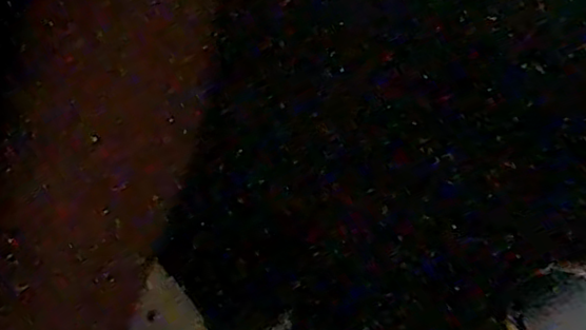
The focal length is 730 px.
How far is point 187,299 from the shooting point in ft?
1.574

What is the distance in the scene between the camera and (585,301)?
51.4 cm

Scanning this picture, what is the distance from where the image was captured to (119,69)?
49.2 centimetres

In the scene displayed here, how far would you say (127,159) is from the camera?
47.7 cm

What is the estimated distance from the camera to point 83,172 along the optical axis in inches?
18.34
